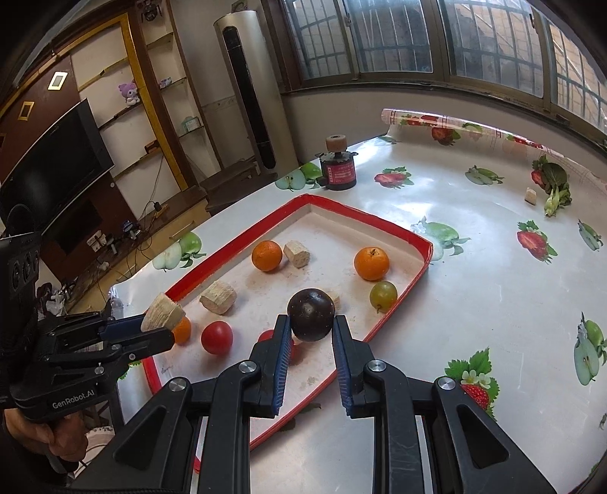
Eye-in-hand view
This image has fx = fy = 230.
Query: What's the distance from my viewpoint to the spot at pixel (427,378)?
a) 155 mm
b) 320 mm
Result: a
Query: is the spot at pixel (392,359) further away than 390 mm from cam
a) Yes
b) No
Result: b
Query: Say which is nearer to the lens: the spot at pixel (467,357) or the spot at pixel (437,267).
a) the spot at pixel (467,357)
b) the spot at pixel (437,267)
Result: a
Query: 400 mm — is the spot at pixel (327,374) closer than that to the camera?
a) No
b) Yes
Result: b
